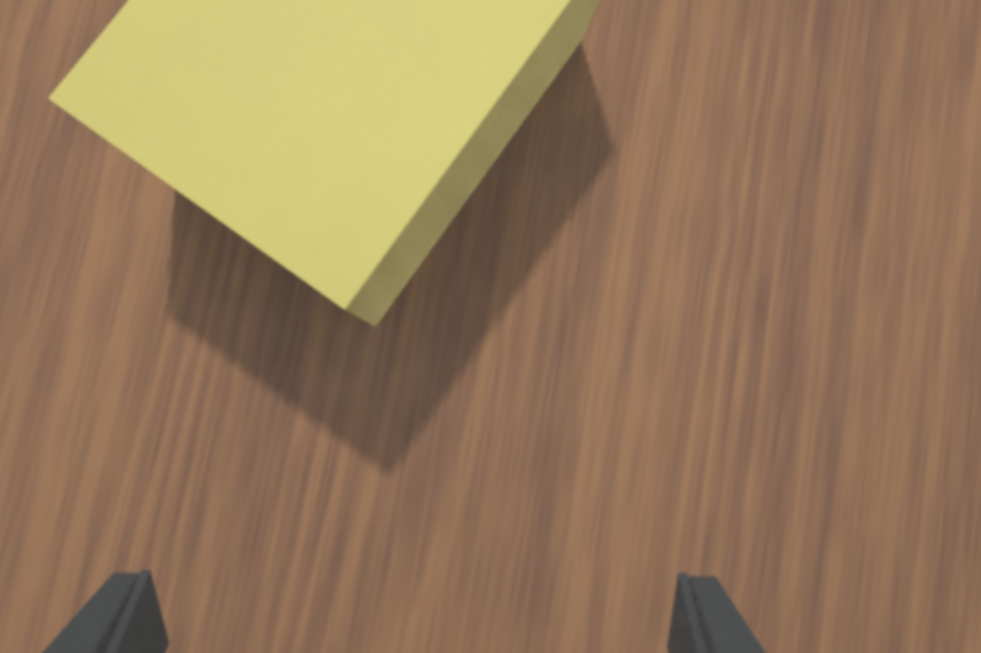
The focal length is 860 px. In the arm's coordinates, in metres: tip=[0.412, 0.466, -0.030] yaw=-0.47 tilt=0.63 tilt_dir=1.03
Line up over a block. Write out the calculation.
Block: pixel (358, 34)
Going straight down, the gripper lands at: (422, 535)
Gap right in the image ≈ -0.009 m
Gap up in the image ≈ 0.082 m
Image right, in the arm's axes = (cos(yaw), sin(yaw)) = (cos(-0.47), sin(-0.47)) = (0.892, -0.453)
Image up, in the arm's axes = (-sin(yaw), cos(yaw)) = (0.453, 0.892)
Move = gap right · image right + gap up · image up = -0.009 · (0.892, -0.453) + 0.082 · (0.453, 0.892) = (0.029, 0.077) m
Goal = tip + move = (0.412, 0.466) + (0.029, 0.077) = (0.441, 0.543) m
Distance to move = √(0.029² + 0.077²) = 0.082 m
Lined up already (within 0.02 m)? 0.082 ≥ 0.02, so no
